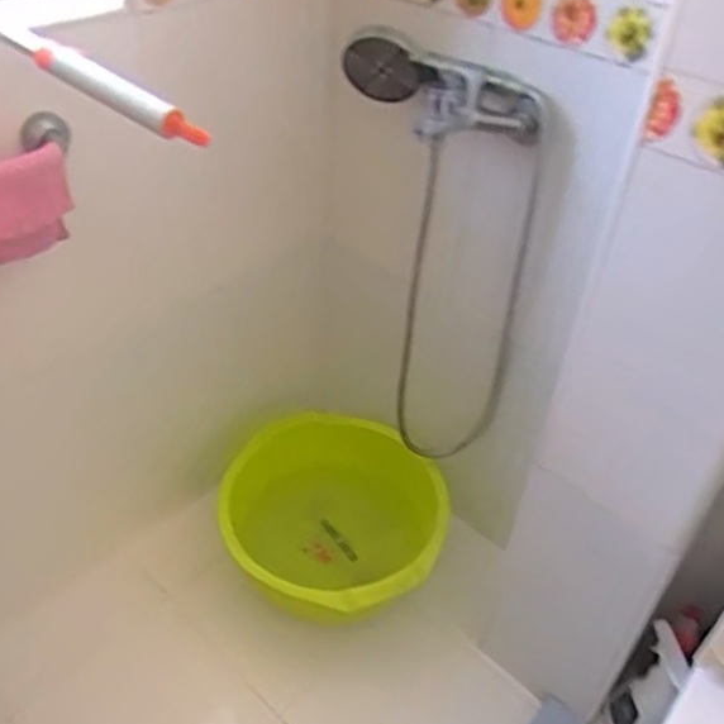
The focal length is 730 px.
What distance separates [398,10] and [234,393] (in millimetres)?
797

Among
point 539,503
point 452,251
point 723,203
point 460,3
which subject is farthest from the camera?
point 539,503

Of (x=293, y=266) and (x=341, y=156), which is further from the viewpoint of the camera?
(x=293, y=266)

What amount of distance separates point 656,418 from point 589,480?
188mm

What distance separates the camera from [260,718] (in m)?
1.213

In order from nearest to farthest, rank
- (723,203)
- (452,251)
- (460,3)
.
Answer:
(723,203) < (460,3) < (452,251)

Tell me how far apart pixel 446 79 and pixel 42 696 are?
3.786 feet

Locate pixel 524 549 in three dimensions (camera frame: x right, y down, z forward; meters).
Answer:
(0.313, 0.362, 1.415)

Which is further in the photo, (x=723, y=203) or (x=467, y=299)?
(x=467, y=299)

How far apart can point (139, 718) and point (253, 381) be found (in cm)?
64.1

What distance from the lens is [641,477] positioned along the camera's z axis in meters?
1.214

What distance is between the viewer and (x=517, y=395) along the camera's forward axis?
4.327ft

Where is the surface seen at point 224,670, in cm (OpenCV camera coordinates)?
(-23.8, 53.5, 127.6)

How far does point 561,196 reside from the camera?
1.011 meters

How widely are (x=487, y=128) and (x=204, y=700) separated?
3.362ft

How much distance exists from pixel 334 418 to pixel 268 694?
0.523 metres

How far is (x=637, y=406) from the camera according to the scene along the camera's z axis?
1.151 m

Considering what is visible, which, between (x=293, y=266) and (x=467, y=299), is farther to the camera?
(x=293, y=266)

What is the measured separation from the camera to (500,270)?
119.8 centimetres

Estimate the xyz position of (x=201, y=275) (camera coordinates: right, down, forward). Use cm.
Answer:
(-32.1, -17.4, 147.3)

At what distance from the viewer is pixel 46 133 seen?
0.915m

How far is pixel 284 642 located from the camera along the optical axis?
4.358 ft

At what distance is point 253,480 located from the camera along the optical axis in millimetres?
1515
